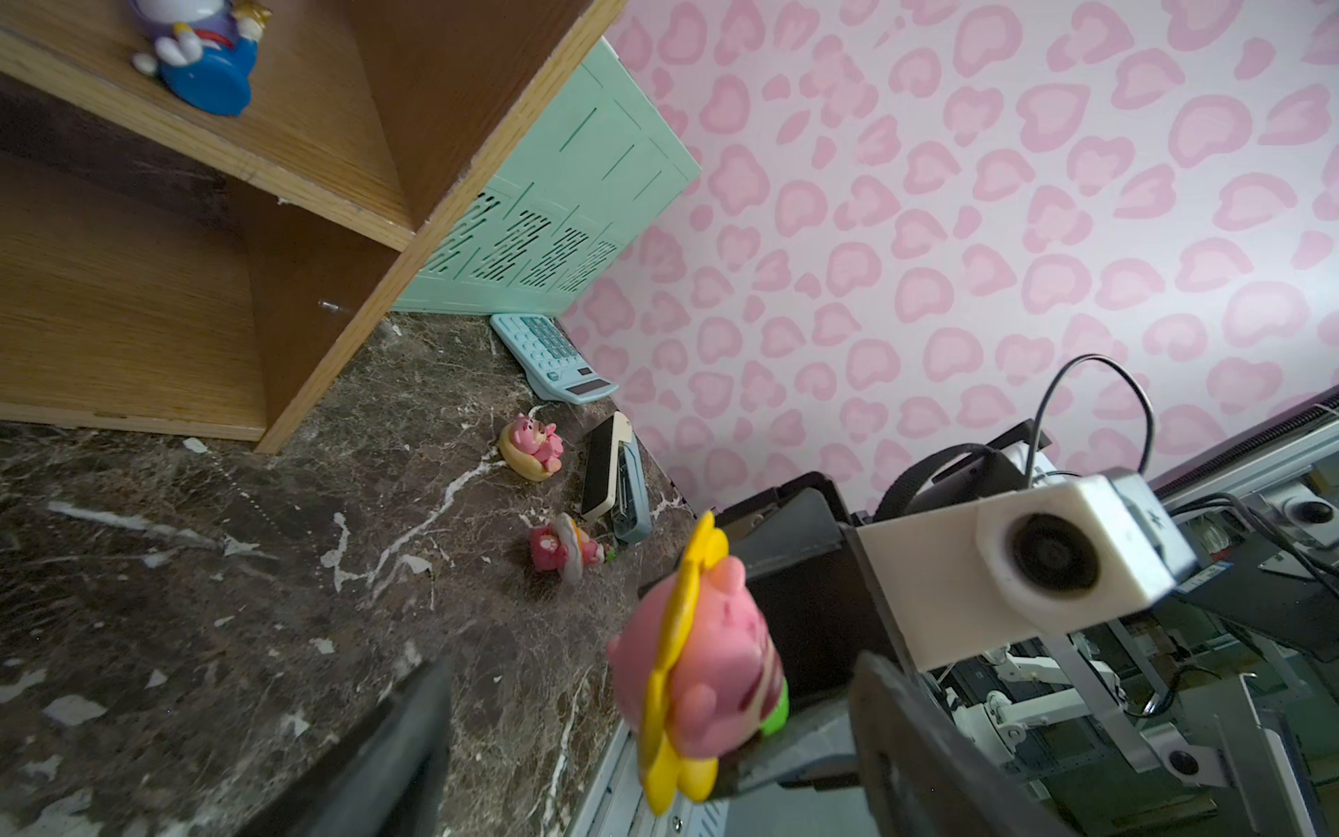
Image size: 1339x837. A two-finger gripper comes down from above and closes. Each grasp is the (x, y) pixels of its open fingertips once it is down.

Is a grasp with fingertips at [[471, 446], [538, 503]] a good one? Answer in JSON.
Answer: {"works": false, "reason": "misses"}

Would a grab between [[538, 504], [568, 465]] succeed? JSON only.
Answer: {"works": false, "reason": "slips"}

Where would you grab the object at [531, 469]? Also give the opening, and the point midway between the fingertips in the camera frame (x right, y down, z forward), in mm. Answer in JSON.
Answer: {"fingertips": [[495, 425], [554, 482]], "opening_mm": 76, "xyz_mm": [-124, 34, 450]}

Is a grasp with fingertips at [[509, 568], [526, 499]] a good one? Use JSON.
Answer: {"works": false, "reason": "misses"}

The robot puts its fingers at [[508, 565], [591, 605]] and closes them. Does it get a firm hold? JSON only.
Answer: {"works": false, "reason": "slips"}

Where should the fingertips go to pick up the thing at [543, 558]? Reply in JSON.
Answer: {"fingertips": [[520, 531], [596, 582]]}

